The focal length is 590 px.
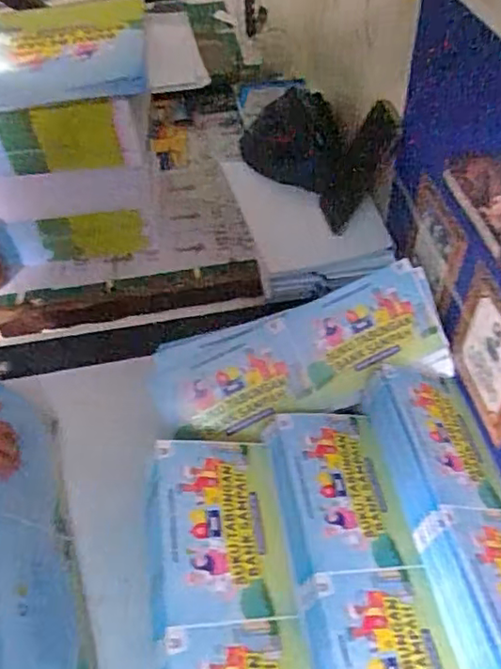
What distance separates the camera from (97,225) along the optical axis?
2.713ft

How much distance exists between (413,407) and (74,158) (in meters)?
0.502

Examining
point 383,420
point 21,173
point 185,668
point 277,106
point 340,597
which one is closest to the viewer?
point 185,668

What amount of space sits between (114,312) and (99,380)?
0.118m

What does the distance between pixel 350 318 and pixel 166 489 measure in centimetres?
26.1

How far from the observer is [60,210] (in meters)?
0.800

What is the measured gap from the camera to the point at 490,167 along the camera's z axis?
0.508 metres

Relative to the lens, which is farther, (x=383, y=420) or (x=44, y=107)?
(x=44, y=107)

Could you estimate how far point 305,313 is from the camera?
0.640 m

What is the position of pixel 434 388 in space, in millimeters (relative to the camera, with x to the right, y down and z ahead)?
(197, 56, 635)

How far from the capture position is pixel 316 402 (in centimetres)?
63.5

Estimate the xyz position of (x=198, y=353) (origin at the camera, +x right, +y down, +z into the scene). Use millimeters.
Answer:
(-54, 18, 631)

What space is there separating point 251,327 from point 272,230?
0.266 meters

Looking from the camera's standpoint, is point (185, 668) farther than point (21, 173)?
No

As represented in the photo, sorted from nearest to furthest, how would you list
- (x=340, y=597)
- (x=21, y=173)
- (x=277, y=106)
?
(x=340, y=597)
(x=21, y=173)
(x=277, y=106)

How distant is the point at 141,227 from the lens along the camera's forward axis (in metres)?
0.840

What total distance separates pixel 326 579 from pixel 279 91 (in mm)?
883

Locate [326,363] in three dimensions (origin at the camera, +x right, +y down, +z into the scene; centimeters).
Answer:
(8.3, 3.0, 64.2)

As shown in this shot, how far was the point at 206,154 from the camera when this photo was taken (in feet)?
3.348

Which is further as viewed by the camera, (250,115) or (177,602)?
(250,115)

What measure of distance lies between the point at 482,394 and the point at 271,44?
1155mm

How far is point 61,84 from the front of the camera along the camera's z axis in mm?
709

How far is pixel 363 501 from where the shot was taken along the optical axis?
1.827ft
